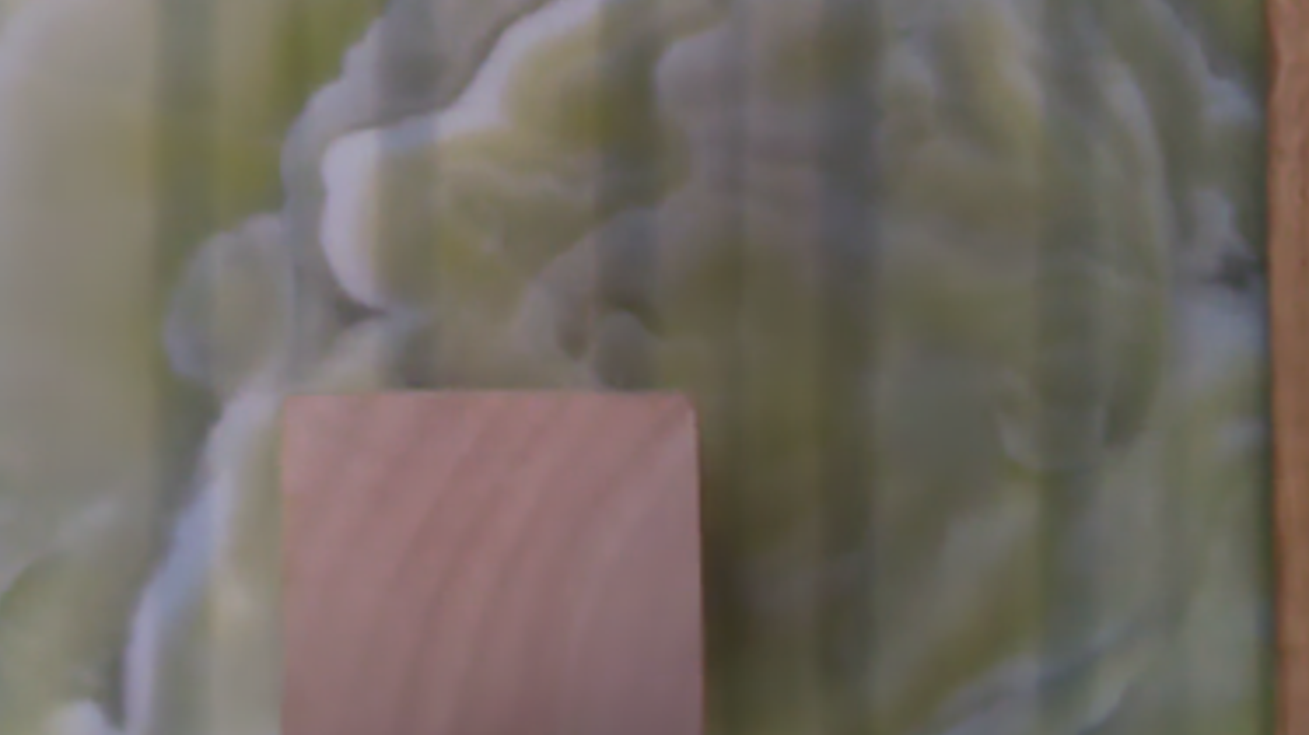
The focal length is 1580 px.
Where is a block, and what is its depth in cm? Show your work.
Location: (484, 505)
Opposite edges: (285, 598), (701, 598)
Apparent size = 701 − 285 = 416 px
Real size ≈ 4.6 cm
Distance = focal length × real size / apparent size = 1580 × 4.6 / 416 = 17.5 cm
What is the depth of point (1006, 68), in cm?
28.7
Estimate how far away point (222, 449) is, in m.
0.28
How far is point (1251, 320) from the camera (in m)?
0.29
